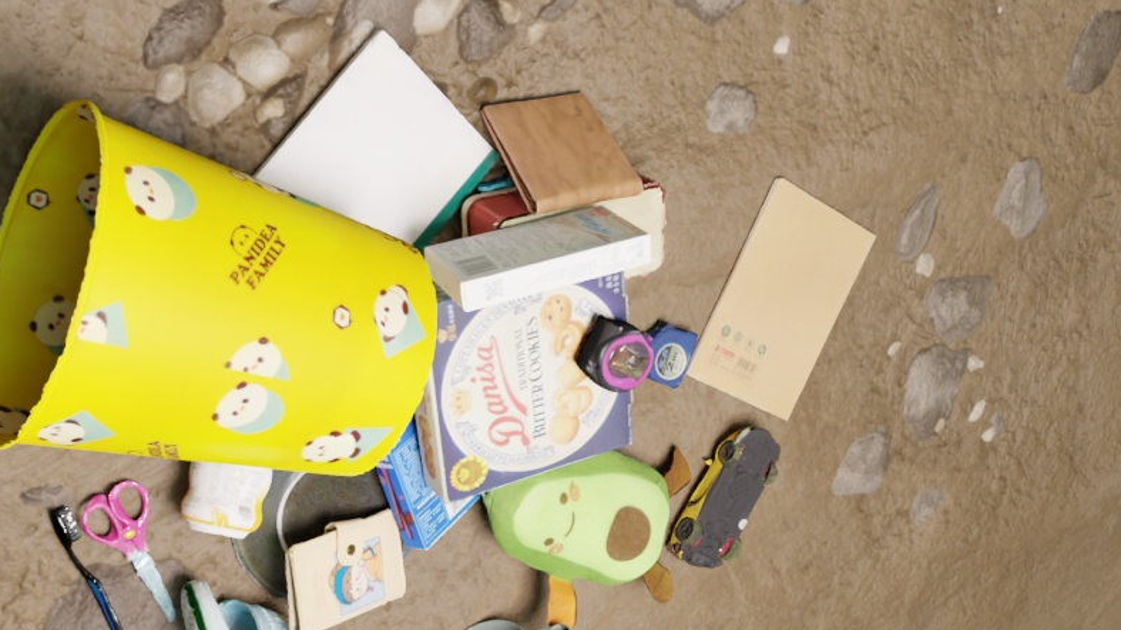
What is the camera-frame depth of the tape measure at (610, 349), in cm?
104.8
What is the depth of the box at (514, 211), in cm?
110.0
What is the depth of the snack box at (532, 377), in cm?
106.4
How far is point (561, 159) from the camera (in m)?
1.060
